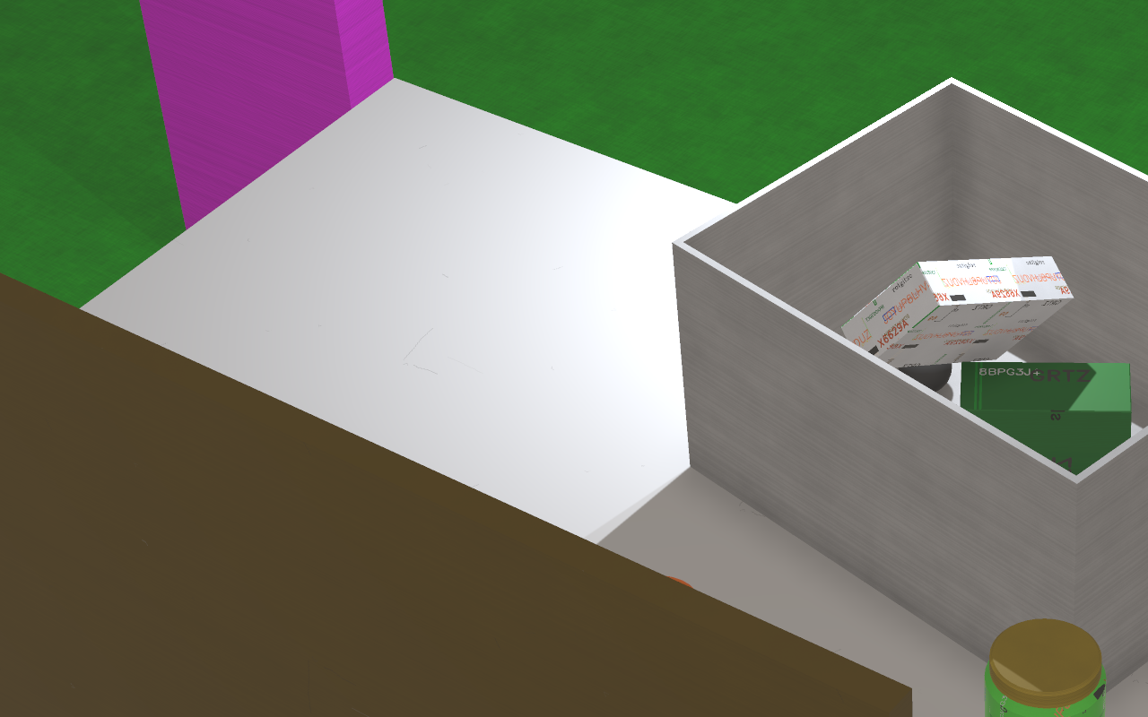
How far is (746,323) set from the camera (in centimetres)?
222.9

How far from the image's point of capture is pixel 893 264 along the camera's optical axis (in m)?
2.446

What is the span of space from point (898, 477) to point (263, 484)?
62.1cm

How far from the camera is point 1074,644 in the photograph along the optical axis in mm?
1993

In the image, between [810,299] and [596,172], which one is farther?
[596,172]

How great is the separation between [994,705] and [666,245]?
740mm

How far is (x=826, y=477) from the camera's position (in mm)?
2243

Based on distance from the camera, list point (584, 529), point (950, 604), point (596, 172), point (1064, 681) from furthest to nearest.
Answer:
point (596, 172), point (584, 529), point (950, 604), point (1064, 681)

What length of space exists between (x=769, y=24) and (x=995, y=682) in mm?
2340

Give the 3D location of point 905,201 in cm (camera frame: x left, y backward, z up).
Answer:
(-26.5, -241.9, 12.6)

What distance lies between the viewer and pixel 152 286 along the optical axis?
8.676 feet

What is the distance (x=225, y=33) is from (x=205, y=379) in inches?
75.12

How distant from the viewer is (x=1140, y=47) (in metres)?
4.102

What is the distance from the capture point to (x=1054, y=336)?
2442 millimetres

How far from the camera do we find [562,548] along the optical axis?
5.125 ft

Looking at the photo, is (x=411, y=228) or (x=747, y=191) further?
(x=747, y=191)

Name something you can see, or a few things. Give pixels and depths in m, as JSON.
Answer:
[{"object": "jar", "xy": [1045, 672], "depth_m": 1.976}]

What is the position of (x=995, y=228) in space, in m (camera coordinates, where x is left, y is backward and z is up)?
(-0.339, -2.437, 0.104)
